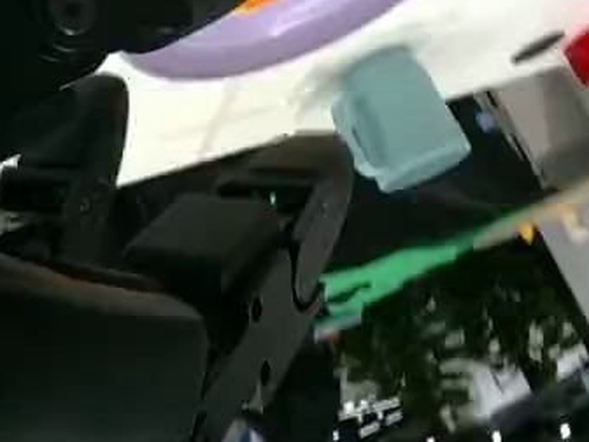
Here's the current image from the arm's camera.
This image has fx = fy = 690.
**If I'm looking through this camera, how far away is the spot at (354, 300)?**
56.7 in

**Can you tell how far the spot at (376, 276) is from the camera?**
48.3 in

**distance from camera to the pale teal mug @ (397, 121)?**
21.1 in

**Quick one: the spot at (386, 258) or the spot at (307, 104), which is farther out from the camera?**
the spot at (386, 258)

